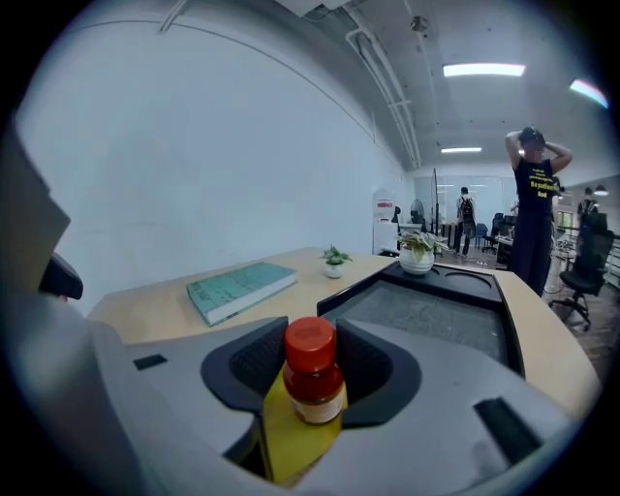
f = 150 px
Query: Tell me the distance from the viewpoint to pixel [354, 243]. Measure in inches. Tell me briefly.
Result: The z-distance from the camera to pixel [354, 243] is 60.6 in.
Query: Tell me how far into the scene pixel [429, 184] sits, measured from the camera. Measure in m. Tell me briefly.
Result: Pixel [429, 184] lies at roughly 3.804 m from the camera.
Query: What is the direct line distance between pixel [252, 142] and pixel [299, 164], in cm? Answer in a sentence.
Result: In the real scene, pixel [252, 142] and pixel [299, 164] are separated by 34.7 cm, point to point.
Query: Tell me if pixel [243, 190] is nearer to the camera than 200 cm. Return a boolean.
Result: True
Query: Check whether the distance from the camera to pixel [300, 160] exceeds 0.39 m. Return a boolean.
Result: True
